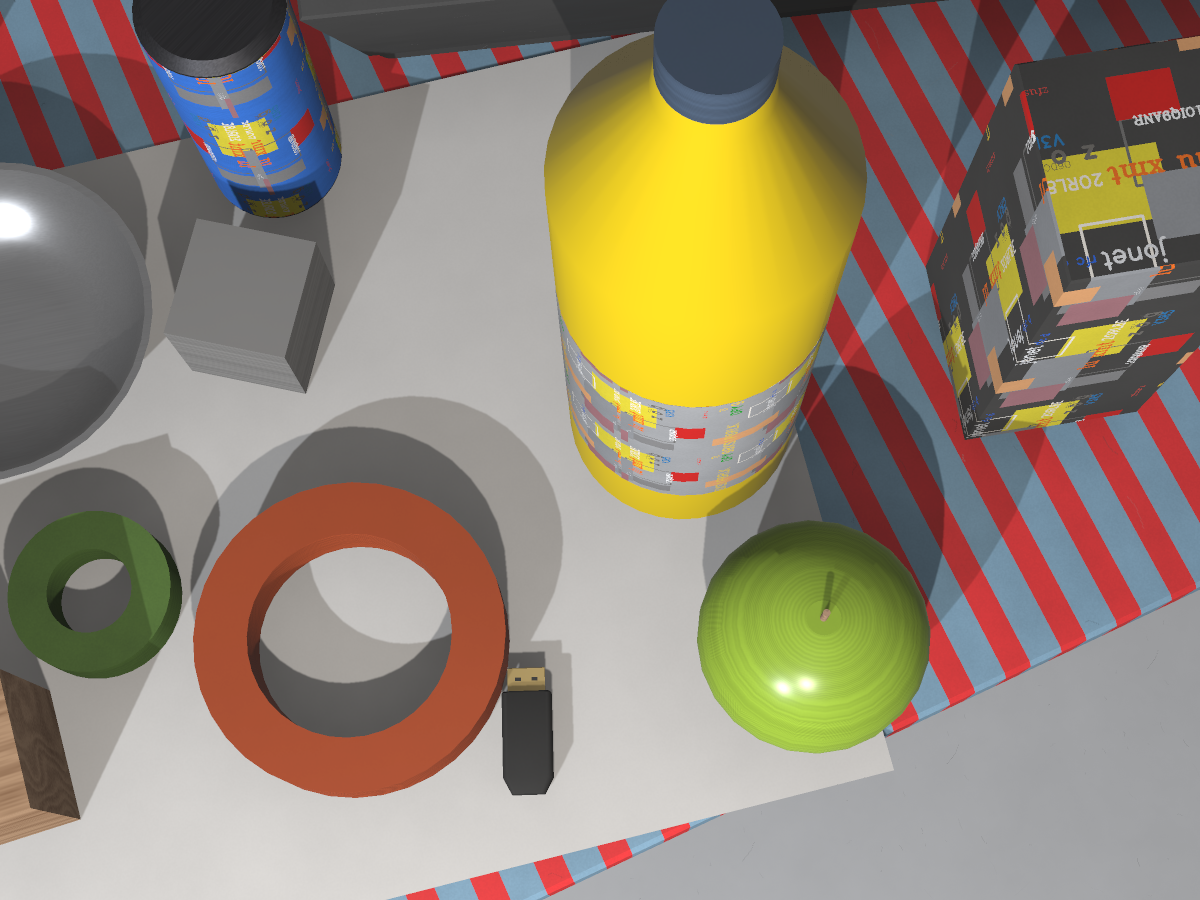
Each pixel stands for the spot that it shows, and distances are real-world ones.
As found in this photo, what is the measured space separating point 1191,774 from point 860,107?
90.6 cm

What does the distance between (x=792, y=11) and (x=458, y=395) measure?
0.212m

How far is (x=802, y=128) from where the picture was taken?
46.2 centimetres

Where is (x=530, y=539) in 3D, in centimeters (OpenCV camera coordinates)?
(-2.7, 3.5, 71.3)

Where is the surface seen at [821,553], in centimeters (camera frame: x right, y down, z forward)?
(7.7, 3.6, 63.8)

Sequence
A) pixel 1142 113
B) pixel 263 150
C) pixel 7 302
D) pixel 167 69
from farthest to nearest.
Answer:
pixel 7 302, pixel 263 150, pixel 167 69, pixel 1142 113

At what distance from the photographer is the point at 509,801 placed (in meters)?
0.688

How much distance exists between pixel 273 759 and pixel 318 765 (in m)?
0.017

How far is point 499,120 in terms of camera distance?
759mm

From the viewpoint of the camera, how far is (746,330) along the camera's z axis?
0.498 m

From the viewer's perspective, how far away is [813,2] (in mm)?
716

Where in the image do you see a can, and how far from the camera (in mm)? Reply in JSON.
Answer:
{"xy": [246, 98], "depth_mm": 643}

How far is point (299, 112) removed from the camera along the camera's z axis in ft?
2.224

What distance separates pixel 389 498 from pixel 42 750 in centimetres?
15.5

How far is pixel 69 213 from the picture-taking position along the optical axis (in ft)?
2.395

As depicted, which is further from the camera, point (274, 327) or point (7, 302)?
point (7, 302)

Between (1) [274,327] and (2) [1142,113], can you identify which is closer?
(2) [1142,113]

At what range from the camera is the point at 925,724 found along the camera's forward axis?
1.496 m
